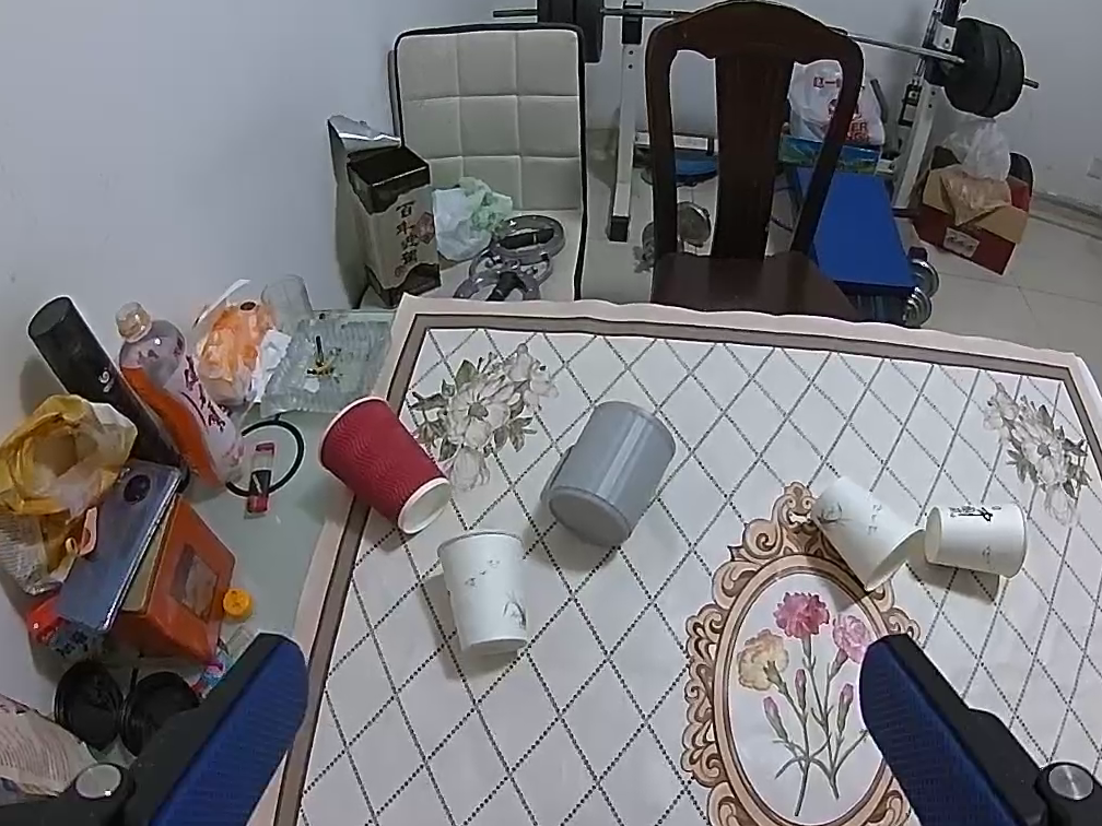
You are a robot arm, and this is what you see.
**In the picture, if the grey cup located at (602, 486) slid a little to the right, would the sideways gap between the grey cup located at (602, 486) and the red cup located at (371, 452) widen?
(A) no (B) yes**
B

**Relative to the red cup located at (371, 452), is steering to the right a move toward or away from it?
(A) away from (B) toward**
A

